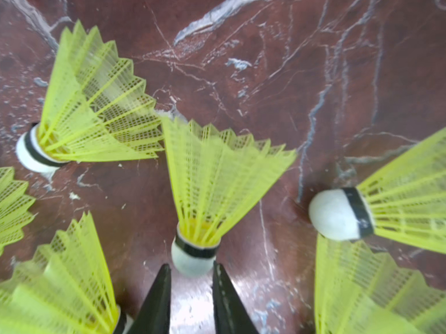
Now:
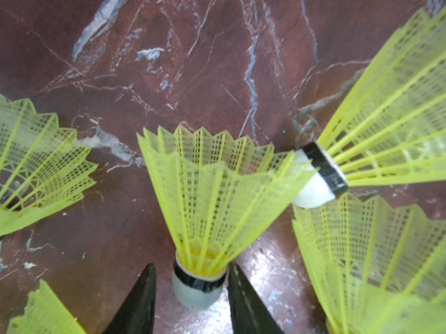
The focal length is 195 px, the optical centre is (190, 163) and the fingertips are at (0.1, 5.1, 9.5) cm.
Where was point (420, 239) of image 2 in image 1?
[414, 300]
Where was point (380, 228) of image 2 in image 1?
[381, 280]
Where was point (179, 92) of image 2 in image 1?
[251, 104]
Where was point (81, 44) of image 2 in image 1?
[184, 33]
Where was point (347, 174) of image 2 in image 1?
[376, 222]
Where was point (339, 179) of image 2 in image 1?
[369, 224]
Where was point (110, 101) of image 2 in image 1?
[192, 89]
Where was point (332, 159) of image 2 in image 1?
[367, 206]
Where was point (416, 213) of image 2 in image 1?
[417, 277]
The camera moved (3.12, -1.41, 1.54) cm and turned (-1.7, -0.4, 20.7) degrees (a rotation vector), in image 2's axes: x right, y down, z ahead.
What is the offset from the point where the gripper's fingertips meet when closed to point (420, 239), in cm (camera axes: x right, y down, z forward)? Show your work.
Same point in image 1: (414, 300)
Lens distortion: small, but non-square pixels can throw off triangulation
Depth ≈ 9.0 cm
Right of the camera ≈ 10.6 cm
Down from the camera ≈ 3.3 cm
Offset = (right, down, depth) - fingertips = (10.6, 3.3, 9.0) - (0.1, 5.1, 9.5) = (10.5, -1.8, -0.5) cm
Would closing now pinch that exact spot? no
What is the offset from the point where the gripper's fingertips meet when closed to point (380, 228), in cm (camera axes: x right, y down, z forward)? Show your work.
Same point in image 1: (381, 280)
Lens distortion: small, but non-square pixels can throw off triangulation
Depth ≈ 10.0 cm
Right of the camera = (x - centre x) · depth / focal length = (380 - 190) · 10.0 / 195 = 9.7 cm
Down from the camera = (y - centre y) · depth / focal length = (228 - 163) · 10.0 / 195 = 3.3 cm
Offset = (right, down, depth) - fingertips = (9.7, 3.3, 10.0) - (0.1, 5.1, 9.5) = (9.6, -1.8, 0.5) cm
Would closing now pinch that exact spot? no
